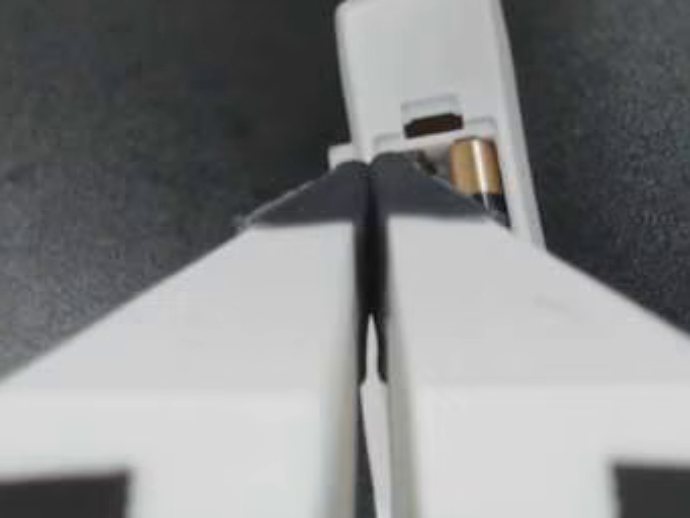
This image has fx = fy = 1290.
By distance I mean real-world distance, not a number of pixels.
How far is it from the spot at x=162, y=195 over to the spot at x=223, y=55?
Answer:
0.048m
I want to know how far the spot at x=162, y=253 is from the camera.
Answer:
0.361m
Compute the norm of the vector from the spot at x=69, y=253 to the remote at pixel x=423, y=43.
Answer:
0.116m
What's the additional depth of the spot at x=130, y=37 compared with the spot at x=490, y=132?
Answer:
0.061m
